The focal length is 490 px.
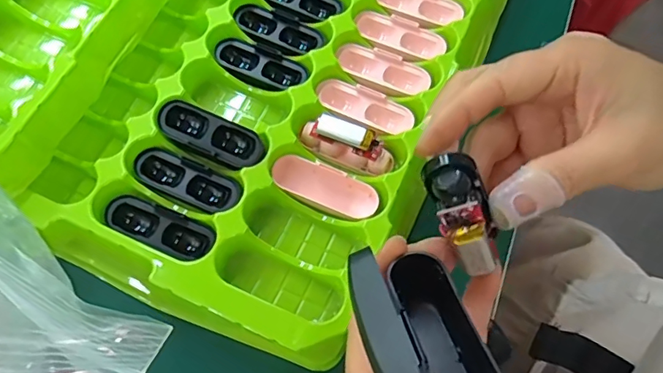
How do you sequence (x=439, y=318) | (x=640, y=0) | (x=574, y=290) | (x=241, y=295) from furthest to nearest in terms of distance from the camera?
1. (x=640, y=0)
2. (x=574, y=290)
3. (x=241, y=295)
4. (x=439, y=318)

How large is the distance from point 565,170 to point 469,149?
0.155 feet

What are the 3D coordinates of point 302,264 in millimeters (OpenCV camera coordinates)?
(-17, 45, 280)

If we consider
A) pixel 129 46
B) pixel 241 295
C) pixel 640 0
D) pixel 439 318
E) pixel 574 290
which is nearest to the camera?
pixel 439 318

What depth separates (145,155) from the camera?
0.292m

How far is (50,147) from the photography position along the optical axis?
0.888 feet

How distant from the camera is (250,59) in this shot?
0.330 meters

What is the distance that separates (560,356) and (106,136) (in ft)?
1.030

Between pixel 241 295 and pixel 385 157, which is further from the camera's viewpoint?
pixel 385 157

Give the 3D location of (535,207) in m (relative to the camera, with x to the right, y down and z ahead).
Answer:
(0.083, 0.008, 0.201)

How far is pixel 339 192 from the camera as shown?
0.299 m

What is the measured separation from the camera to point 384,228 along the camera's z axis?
27.4 cm

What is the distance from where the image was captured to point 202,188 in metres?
0.290

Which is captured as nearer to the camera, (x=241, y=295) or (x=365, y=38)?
(x=241, y=295)

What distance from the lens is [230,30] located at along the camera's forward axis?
0.326m

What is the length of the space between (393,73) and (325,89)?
0.154ft

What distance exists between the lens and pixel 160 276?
0.251 metres

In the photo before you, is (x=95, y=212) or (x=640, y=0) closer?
(x=95, y=212)

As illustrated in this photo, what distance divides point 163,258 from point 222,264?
0.030 meters

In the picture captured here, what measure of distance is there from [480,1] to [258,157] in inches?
7.37

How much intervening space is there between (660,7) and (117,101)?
1.596m

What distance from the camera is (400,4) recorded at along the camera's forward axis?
0.354 metres

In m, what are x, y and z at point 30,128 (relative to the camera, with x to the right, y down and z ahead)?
(-0.157, -0.030, 0.255)
